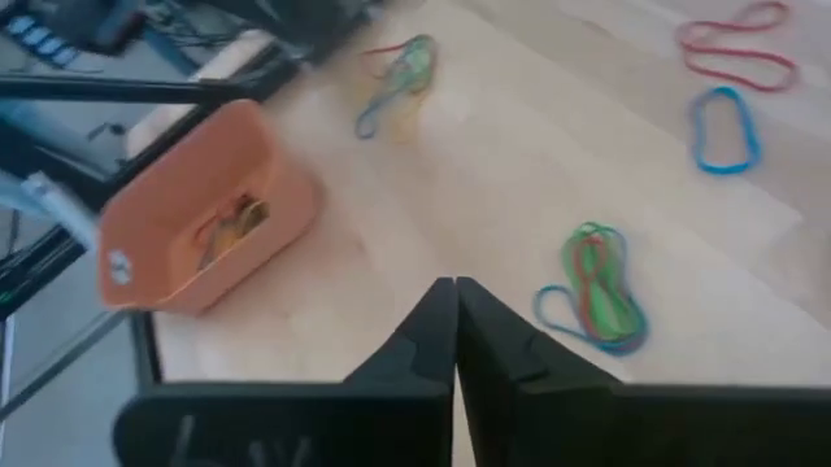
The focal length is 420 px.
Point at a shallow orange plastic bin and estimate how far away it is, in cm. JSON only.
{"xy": [226, 164], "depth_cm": 45.4}
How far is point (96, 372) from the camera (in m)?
0.44
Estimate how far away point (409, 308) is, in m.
0.33
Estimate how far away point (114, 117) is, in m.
0.56
